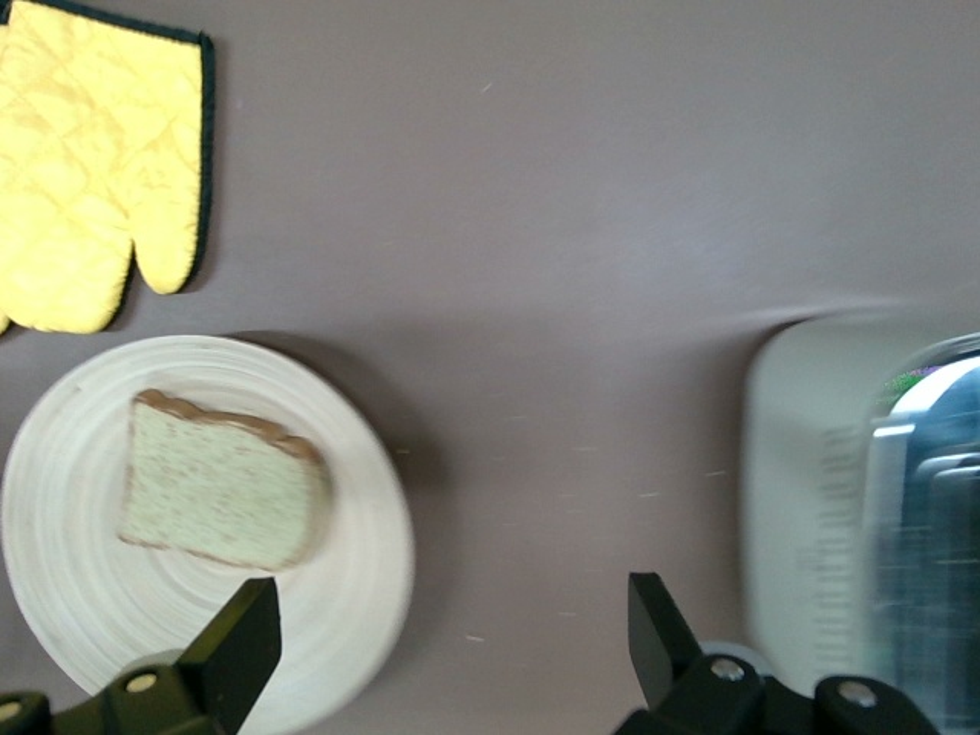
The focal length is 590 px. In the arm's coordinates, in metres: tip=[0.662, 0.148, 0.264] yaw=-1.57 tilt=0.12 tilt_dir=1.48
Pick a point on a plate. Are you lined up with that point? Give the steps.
Plate: at (107, 604)
Going straight down, the gripper lands at: (518, 413)
Gap right in the picture ≈ -0.317 m
Gap up in the picture ≈ -0.149 m
Picture right, in the arm's axes = (cos(yaw), sin(yaw)) = (cos(-1.57), sin(-1.57)) = (0.001, -1.000)
Picture up, in the arm's axes = (-sin(yaw), cos(yaw)) = (1.000, 0.001)
Move = gap right · picture right + gap up · picture up = -0.317 · (0.001, -1.000) + (-0.149) · (1.000, 0.001) = (-0.149, 0.317) m
Goal = tip + move = (0.662, 0.148) + (-0.149, 0.317) = (0.513, 0.465) m
Distance to move = √((-0.149)² + 0.317²) = 0.350 m
Lined up (within 0.02 m)? 0.350 ≥ 0.02, so no
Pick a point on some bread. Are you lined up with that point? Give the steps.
Bread: at (225, 489)
Going straight down, the gripper lands at: (518, 413)
Gap right in the picture ≈ -0.208 m
Gap up in the picture ≈ -0.051 m
Picture right, in the arm's axes = (cos(yaw), sin(yaw)) = (cos(-1.57), sin(-1.57)) = (0.001, -1.000)
Picture up, in the arm's axes = (-sin(yaw), cos(yaw)) = (1.000, 0.001)
Move = gap right · picture right + gap up · picture up = -0.208 · (0.001, -1.000) + (-0.051) · (1.000, 0.001) = (-0.051, 0.208) m
Goal = tip + move = (0.662, 0.148) + (-0.051, 0.208) = (0.611, 0.356) m
Distance to move = √((-0.051)² + 0.208²) = 0.214 m
Lined up (within 0.02 m)? 0.214 ≥ 0.02, so no
